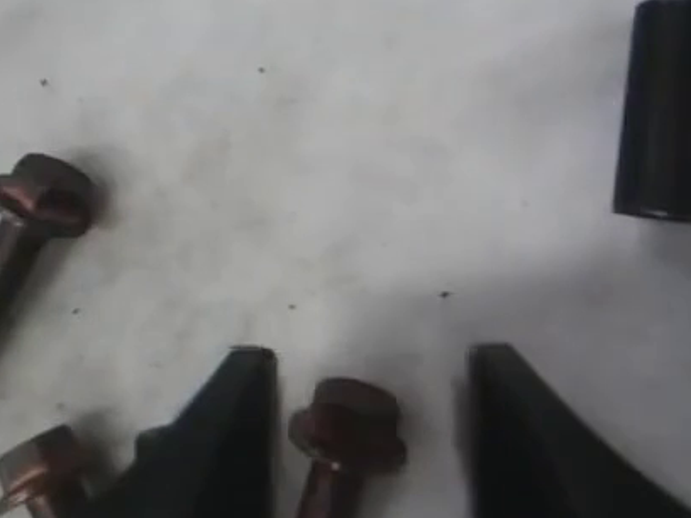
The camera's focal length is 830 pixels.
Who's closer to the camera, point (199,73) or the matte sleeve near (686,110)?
the matte sleeve near (686,110)
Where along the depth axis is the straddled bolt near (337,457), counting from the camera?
5.4 inches
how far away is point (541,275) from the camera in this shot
5.4 inches
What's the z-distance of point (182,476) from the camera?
3.3 inches
